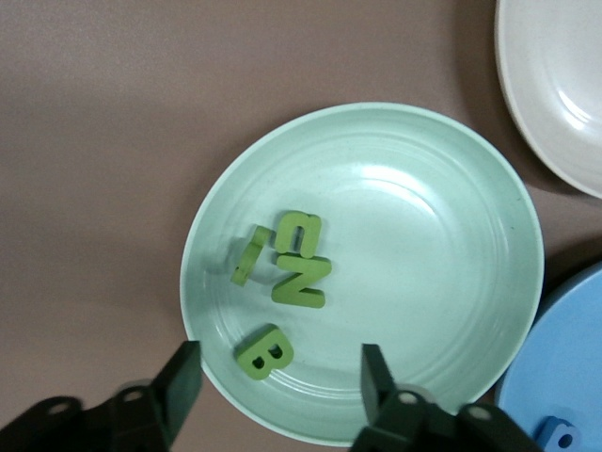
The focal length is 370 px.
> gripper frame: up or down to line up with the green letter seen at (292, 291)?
Up.
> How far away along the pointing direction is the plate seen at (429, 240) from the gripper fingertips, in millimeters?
Approx. 50 millimeters.
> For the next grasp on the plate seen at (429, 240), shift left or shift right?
Right.
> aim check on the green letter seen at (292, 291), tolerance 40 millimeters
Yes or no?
Yes.
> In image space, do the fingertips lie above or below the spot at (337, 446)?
Above.
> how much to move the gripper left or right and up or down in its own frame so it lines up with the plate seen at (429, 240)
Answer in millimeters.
Right by 82 millimeters, then up by 52 millimeters.
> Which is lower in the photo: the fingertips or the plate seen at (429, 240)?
The fingertips.
